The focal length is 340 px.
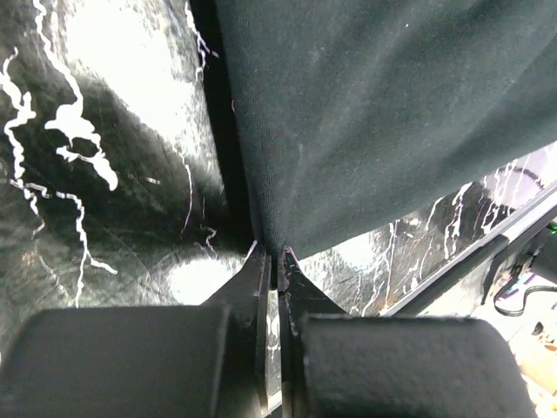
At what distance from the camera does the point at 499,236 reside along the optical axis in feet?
1.173

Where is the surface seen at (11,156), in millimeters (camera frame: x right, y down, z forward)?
(-69, -14, 86)

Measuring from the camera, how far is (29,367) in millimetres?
30

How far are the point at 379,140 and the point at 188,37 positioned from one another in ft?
0.327

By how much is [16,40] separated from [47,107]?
15mm

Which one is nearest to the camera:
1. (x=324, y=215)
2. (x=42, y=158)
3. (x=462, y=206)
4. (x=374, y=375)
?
(x=374, y=375)

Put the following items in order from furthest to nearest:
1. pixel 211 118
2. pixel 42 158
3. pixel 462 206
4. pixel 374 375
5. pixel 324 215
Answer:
pixel 462 206
pixel 324 215
pixel 211 118
pixel 42 158
pixel 374 375

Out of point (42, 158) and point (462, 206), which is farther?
point (462, 206)

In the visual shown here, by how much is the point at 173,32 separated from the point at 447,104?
14.7 cm

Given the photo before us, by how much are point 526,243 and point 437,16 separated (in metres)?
0.340

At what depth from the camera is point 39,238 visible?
0.098 meters

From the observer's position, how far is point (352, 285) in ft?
0.704

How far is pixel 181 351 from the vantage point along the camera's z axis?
4.0cm

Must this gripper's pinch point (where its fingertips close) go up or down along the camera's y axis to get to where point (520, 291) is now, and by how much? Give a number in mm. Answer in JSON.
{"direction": "down", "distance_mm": 80}

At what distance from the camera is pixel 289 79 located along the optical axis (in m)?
0.122

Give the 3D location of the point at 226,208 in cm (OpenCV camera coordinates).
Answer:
(-2.1, -0.1, 13.2)

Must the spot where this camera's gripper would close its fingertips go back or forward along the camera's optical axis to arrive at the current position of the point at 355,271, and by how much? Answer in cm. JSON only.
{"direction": "forward", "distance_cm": 5.9}

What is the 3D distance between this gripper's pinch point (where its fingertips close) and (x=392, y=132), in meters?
0.082

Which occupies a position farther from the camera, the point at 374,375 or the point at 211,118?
the point at 211,118

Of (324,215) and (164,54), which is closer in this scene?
(164,54)

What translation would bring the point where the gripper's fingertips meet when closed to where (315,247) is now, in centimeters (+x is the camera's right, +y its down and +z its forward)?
(2.0, -0.2, 1.9)

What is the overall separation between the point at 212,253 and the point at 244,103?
61 millimetres

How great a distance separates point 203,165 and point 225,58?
0.035 metres

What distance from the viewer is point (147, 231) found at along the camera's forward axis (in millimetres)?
117

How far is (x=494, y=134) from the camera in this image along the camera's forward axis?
0.765 ft

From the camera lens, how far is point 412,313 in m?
0.293

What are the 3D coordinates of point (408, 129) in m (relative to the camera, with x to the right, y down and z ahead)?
(0.065, -0.042, 0.170)
